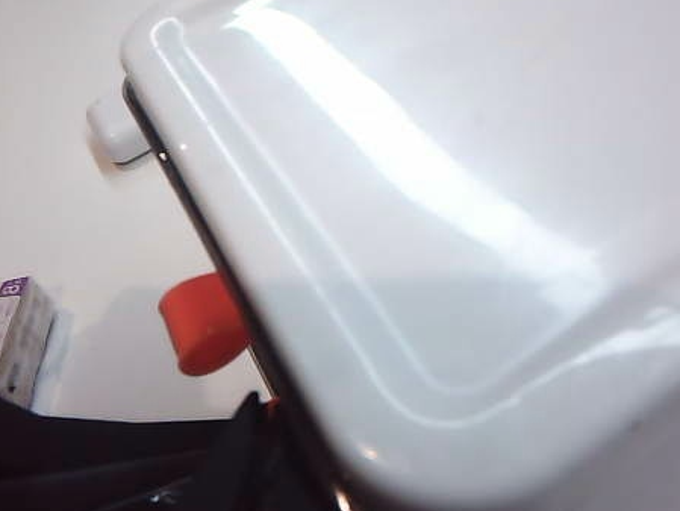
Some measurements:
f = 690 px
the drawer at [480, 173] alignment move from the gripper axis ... right by 1 in, then up by 1 in
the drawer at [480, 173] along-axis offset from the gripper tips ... 1 in
